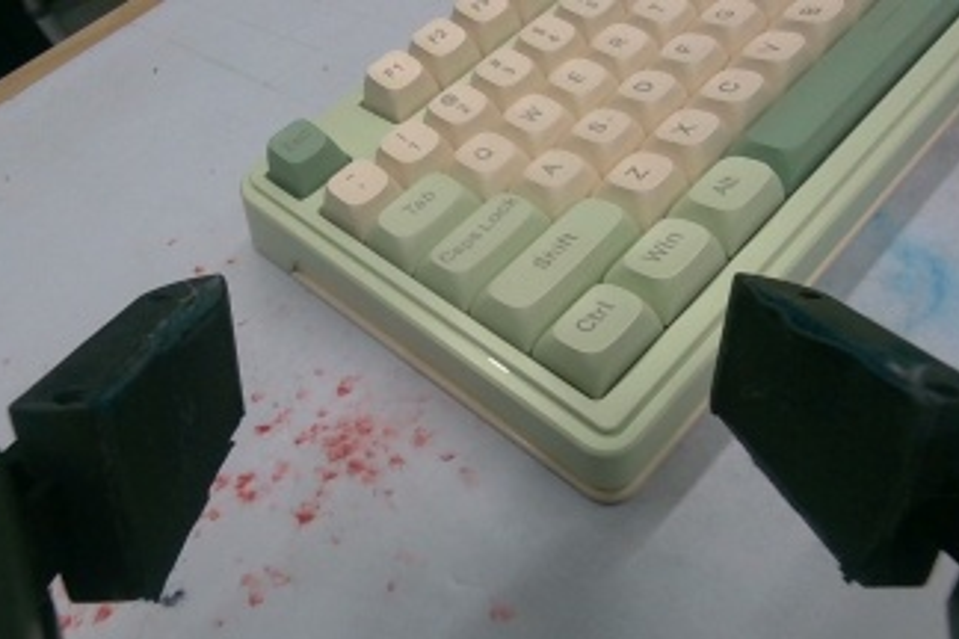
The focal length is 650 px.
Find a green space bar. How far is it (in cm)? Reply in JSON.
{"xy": [791, 140], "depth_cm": 14.9}
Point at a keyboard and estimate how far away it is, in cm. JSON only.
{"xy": [593, 155], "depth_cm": 16.1}
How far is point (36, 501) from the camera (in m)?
0.07
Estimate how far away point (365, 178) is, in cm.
16.9
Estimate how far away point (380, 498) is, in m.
0.15
